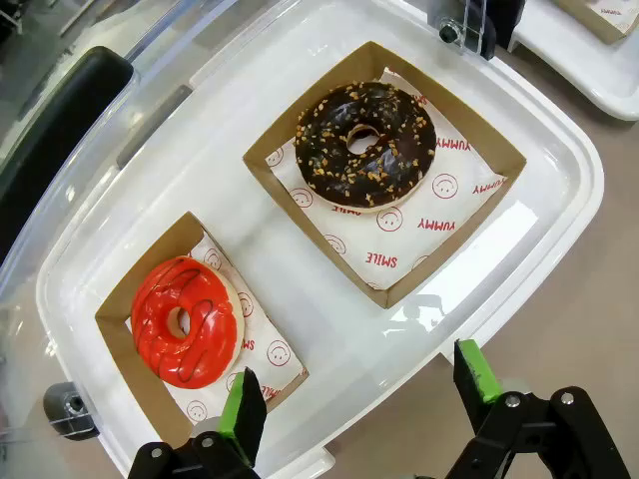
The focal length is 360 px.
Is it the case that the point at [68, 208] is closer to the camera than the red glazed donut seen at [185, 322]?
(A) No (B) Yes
A
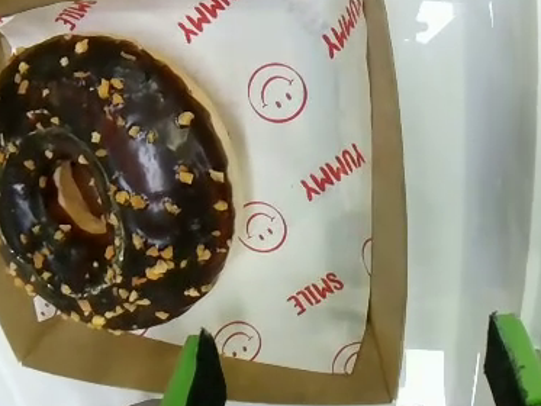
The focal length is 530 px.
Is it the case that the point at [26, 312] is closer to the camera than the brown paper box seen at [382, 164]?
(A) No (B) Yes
A
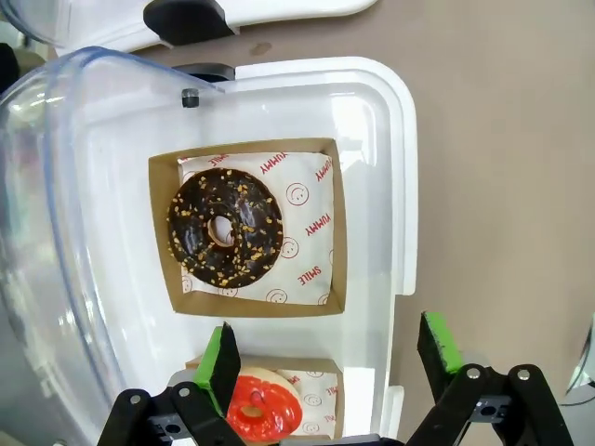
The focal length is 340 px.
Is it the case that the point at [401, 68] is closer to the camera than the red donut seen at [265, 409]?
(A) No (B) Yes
B
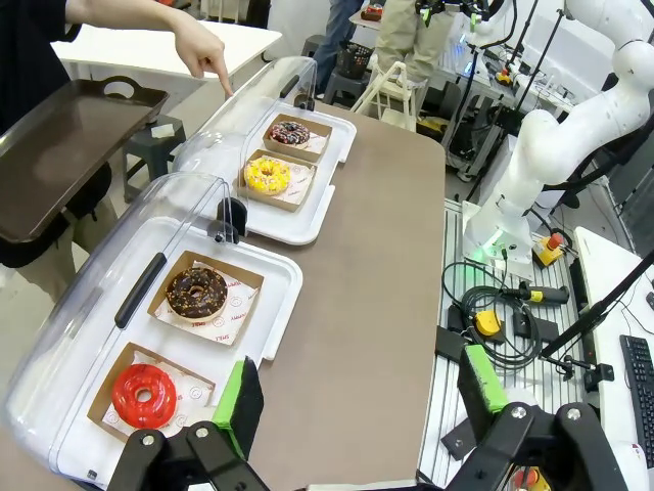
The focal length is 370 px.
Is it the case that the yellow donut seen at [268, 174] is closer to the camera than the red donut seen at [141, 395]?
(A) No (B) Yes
A
